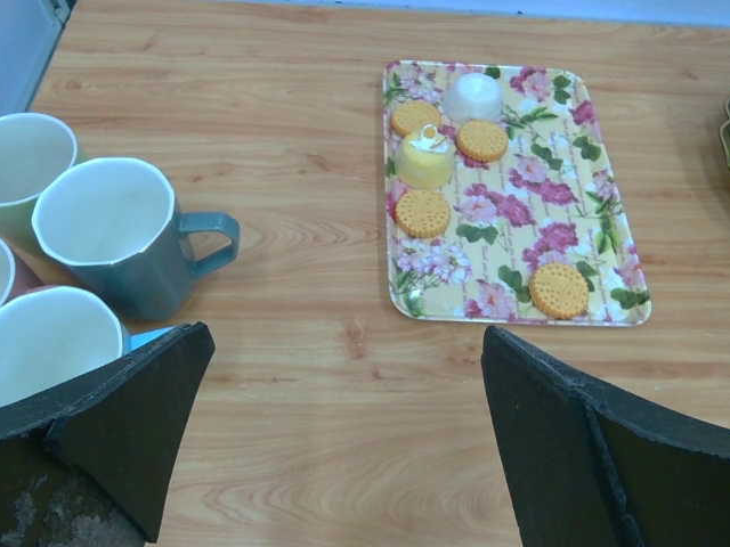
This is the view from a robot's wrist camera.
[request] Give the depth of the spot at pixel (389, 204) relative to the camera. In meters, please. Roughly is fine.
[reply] I'd say 0.44m.
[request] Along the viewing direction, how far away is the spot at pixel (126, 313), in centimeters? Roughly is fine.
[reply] The camera is 35cm from the spot at pixel (126, 313).
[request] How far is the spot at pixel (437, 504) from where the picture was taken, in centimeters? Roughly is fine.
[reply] Looks like 33cm.
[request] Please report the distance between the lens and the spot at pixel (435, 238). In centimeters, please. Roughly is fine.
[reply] 43cm or so.
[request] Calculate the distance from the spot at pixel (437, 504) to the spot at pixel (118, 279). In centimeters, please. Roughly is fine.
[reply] Around 25cm.
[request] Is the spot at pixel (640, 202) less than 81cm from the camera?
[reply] Yes.
